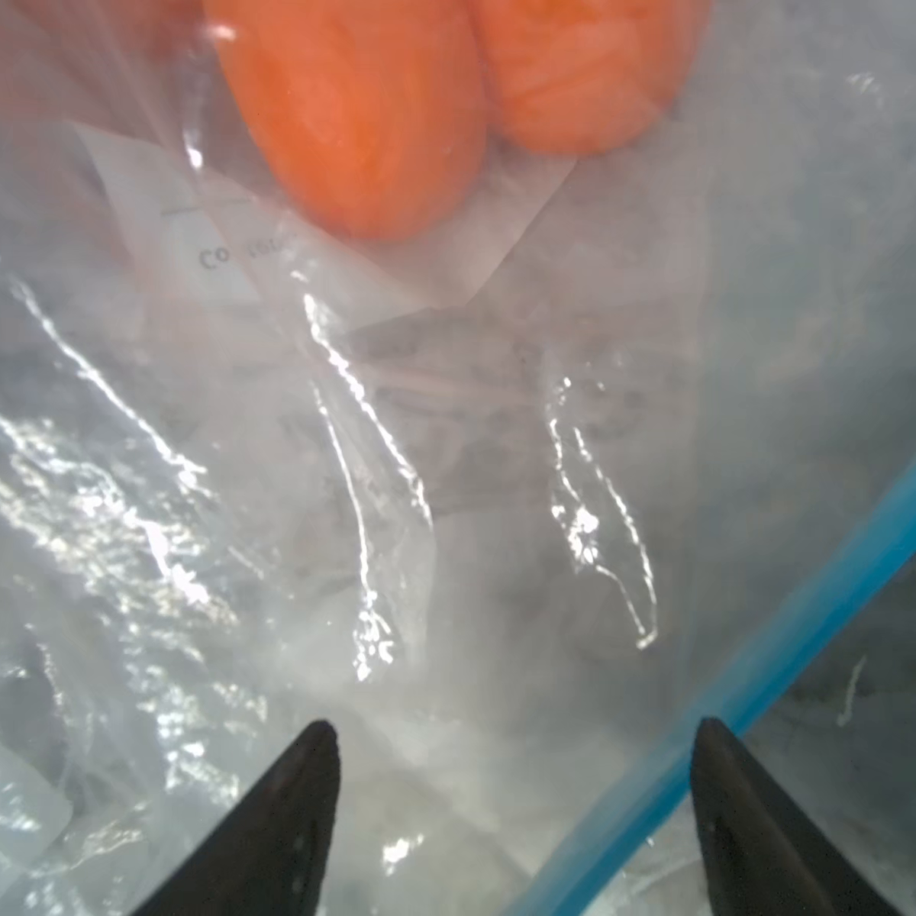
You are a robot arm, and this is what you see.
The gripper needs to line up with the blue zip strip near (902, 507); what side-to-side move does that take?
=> right by 10.5cm
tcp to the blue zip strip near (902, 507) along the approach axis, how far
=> around 5.8cm
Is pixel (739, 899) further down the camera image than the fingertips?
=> yes
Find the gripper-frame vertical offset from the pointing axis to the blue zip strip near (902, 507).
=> up by 1.3cm
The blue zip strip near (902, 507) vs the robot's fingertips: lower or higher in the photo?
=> higher
